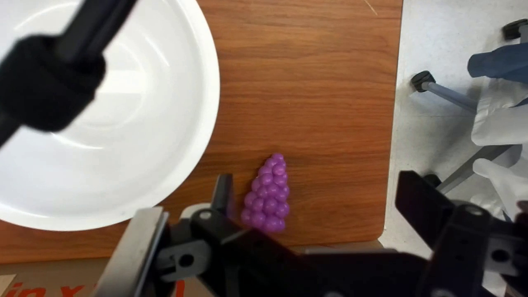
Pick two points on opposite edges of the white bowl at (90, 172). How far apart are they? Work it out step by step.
True size ≈ 19.6 cm
Edge pixels: (33, 227), (211, 35)
Size in pixels = √((211 - 33)² + (227 - 35)²) = 262 px
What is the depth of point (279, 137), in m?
0.296
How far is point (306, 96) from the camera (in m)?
0.292
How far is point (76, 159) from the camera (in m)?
0.268
